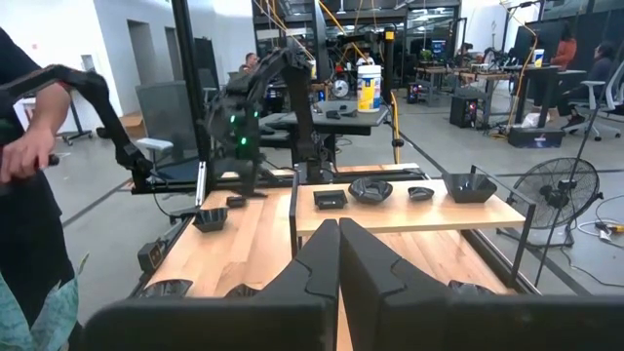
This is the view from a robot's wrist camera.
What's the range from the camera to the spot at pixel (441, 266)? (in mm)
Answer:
~653 mm.
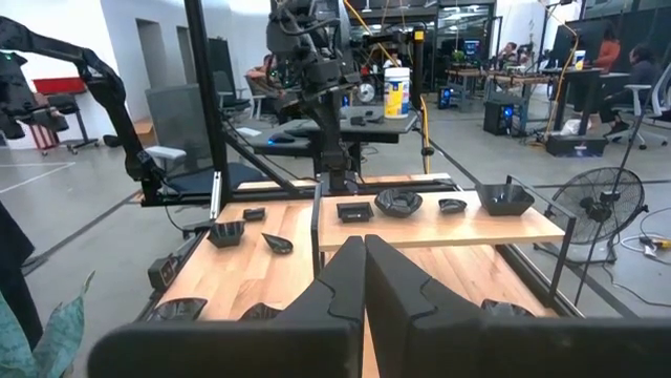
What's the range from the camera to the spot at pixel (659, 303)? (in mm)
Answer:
~1754 mm.
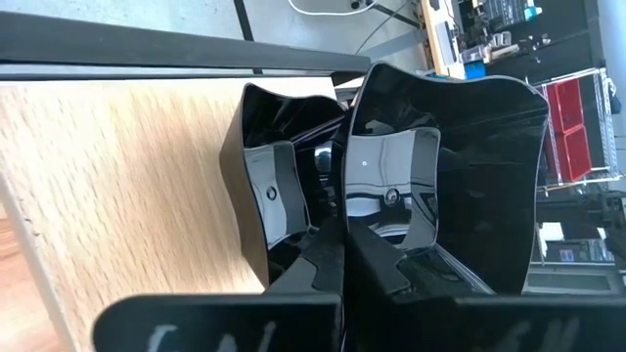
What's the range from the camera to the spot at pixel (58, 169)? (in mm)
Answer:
~98 mm.
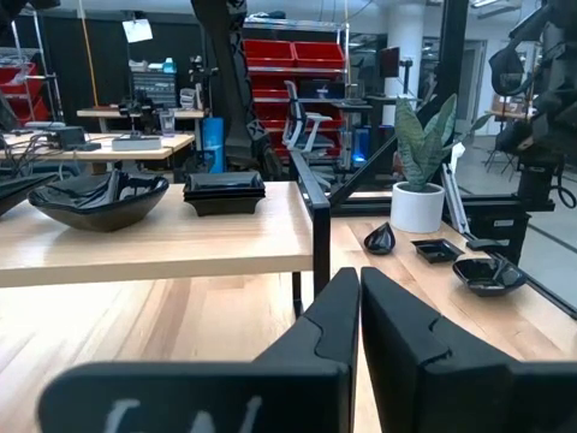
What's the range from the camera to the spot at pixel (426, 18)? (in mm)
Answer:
~3791 mm.
